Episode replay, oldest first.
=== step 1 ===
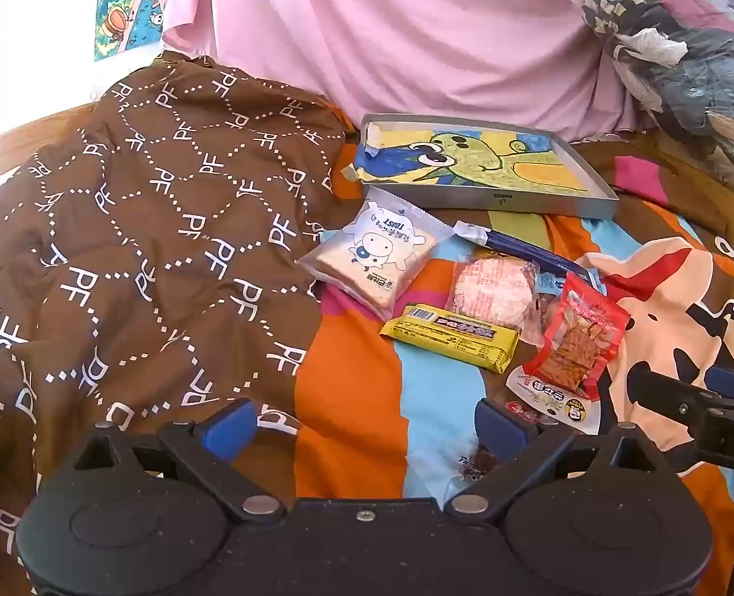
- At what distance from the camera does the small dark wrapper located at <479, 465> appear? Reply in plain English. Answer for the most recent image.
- Its depth is about 18.2 centimetres.
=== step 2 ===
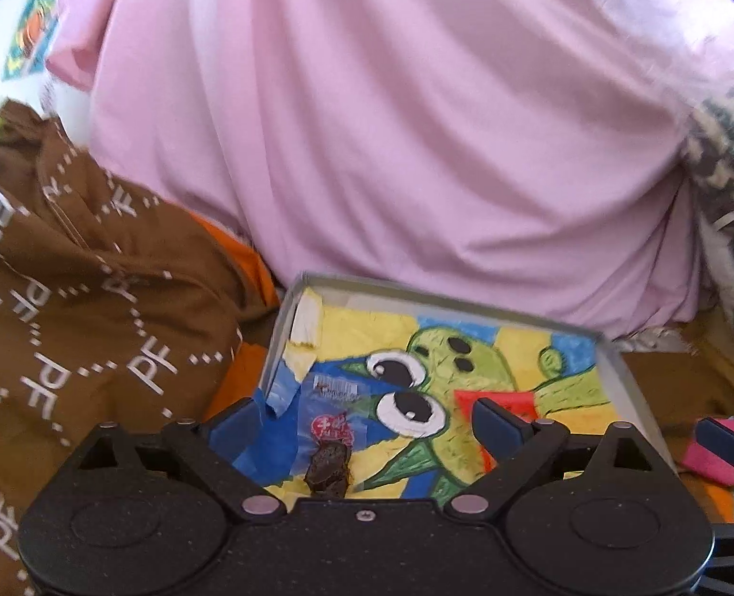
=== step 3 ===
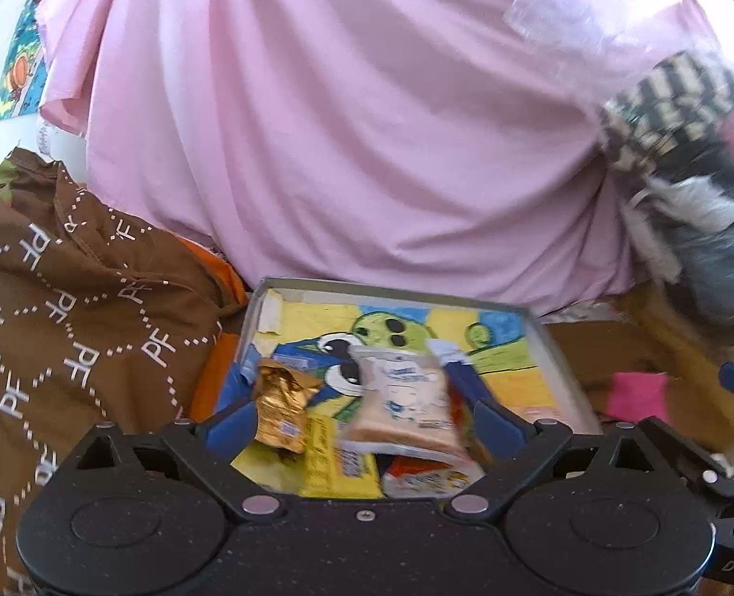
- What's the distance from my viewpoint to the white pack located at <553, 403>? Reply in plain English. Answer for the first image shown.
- Roughly 22.0 centimetres from the viewpoint.
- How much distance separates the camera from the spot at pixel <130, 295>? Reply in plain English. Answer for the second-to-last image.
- 18.3 centimetres or so.
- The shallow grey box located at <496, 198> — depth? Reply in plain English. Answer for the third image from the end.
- It's about 38.1 centimetres away.
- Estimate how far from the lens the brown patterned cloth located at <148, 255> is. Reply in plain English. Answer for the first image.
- I'd say 25.6 centimetres.
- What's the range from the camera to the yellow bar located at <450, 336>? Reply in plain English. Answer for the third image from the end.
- Estimated at 26.6 centimetres.
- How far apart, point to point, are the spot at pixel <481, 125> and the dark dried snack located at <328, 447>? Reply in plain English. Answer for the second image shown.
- Somewhere around 31.7 centimetres.
